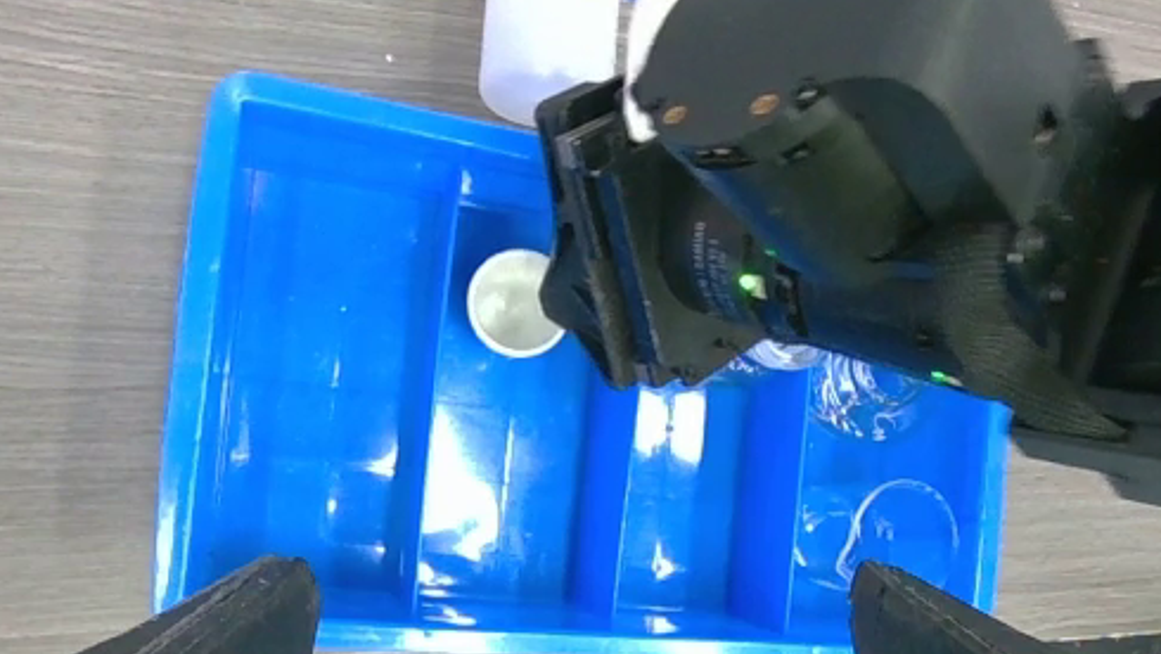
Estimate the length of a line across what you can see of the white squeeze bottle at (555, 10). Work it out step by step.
Actual size ~ 5.6 cm
Edge pixels: (487, 5), (617, 16)
Size in pixels = sqrt((617 - 487)**2 + (16 - 5)**2) = 130 px
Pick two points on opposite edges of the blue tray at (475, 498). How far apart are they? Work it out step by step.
Actual size ~ 34.5 cm
Edge pixels: (175, 344), (1000, 466)
Size in pixels = sqrt((1000 - 175)**2 + (466 - 344)**2) = 834 px
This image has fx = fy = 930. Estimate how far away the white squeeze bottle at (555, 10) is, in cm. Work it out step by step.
Distance = focal length * actual size / size in pixels = 930 * 5.6 / 130 = 40.1 cm
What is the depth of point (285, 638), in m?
0.14
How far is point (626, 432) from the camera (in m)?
0.41
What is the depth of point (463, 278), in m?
0.42
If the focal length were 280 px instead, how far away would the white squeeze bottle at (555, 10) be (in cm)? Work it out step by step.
Distance = focal length * actual size / size in pixels = 280 * 5.6 / 130 = 12.1 cm
